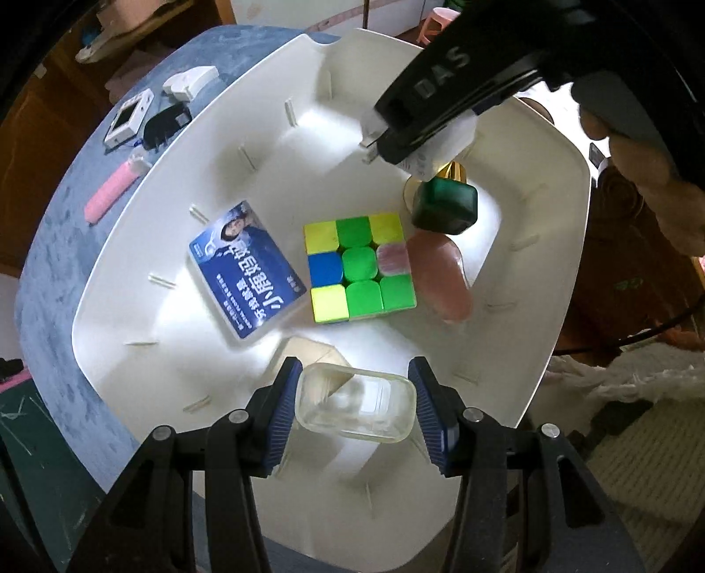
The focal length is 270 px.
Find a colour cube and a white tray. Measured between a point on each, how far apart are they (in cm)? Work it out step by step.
Colour cube: at (358, 257), depth ≈ 13.9 cm
White tray: at (370, 518), depth ≈ 13.5 cm
Offset in the image plane ≈ 16.8 cm
Depth offset = 13.9 - 13.5 = 0.4 cm
Straight-line distance = sqrt(offset in the image plane^2 + depth offset^2) = sqrt(16.8^2 + 0.4^2) = 16.8 cm
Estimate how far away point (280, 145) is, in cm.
20.4
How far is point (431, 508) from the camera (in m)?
0.106
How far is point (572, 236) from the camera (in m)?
0.124
